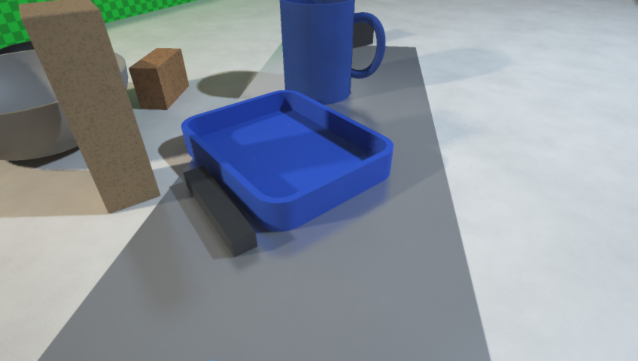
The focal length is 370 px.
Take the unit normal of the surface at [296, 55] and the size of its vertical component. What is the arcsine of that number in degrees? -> 0°
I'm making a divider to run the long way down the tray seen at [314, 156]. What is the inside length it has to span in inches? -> 5.9 inches
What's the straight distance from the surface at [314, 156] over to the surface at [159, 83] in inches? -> 7.9 inches
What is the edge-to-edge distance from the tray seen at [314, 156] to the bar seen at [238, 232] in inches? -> 0.2 inches
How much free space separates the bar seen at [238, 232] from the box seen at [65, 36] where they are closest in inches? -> 0.8 inches
